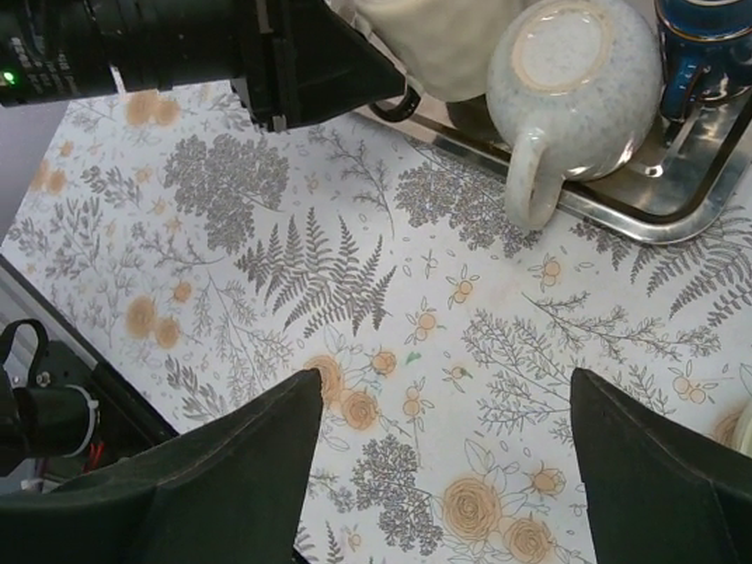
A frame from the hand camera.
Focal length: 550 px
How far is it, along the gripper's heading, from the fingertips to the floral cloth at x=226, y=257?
0.259 m.
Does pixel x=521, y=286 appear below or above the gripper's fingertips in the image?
Above.
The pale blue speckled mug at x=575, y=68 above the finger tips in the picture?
Yes.
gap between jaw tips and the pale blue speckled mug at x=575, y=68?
0.200 m.
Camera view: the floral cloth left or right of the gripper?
Left.
